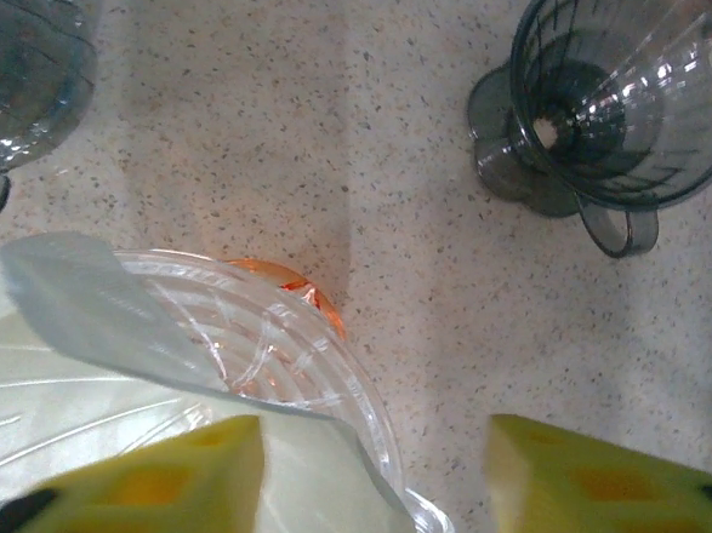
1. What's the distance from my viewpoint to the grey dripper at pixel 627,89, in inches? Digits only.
8.8
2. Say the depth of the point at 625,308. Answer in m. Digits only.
0.274
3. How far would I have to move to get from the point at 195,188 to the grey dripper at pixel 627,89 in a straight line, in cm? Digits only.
22.3
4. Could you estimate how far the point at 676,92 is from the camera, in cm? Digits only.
20.8
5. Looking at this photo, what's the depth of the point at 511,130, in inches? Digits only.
10.0
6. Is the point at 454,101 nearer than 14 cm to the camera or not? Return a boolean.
false
